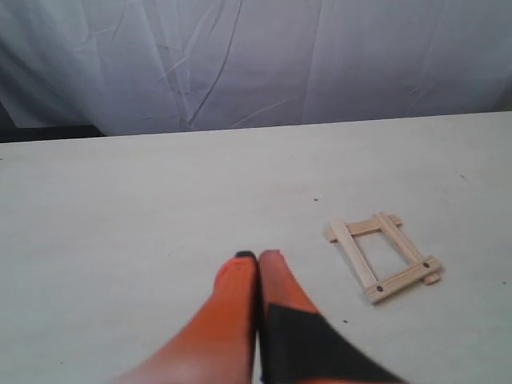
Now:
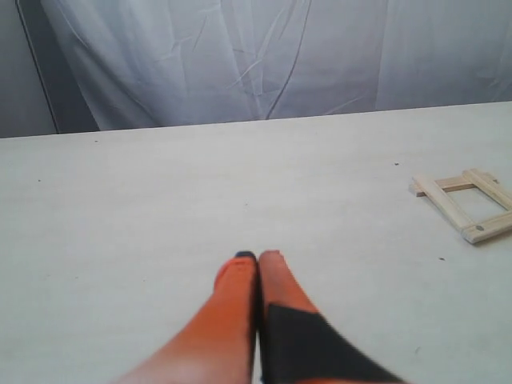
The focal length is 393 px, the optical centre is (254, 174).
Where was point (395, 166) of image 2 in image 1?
[314, 202]
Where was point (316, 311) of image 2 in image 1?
on the gripper
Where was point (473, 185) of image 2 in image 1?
[379, 229]
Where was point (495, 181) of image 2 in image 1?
[399, 225]
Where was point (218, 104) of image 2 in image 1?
[141, 100]
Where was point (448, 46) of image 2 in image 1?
[376, 53]
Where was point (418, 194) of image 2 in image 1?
[331, 241]
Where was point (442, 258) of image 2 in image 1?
[345, 321]
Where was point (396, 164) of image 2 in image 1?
[315, 200]
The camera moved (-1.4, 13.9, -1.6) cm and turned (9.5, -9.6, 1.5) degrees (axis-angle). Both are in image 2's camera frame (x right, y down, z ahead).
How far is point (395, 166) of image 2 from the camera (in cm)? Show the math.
Same point in image 1: (314, 202)
Lens distortion: small
With the camera's turn undone = (314, 202) rotated by (-9.5, 9.6, -1.5) degrees = (388, 269)
Shift in y = 269 - 166 = 103 px
Pixels from centre = 269 - 174 = 95 px
Depth = (focal length × move down - pixels from centre × move ahead) / shift = (393 × 13.9 - 95 × (-1.6)) / 103 = (5462.7 - (-152)) / 103 = 5614.7 / 103 = 54.5 cm
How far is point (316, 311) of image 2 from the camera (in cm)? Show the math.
Same point in image 1: it moves with the camera, so can't triangulate
Depth ≈ 8.4 cm
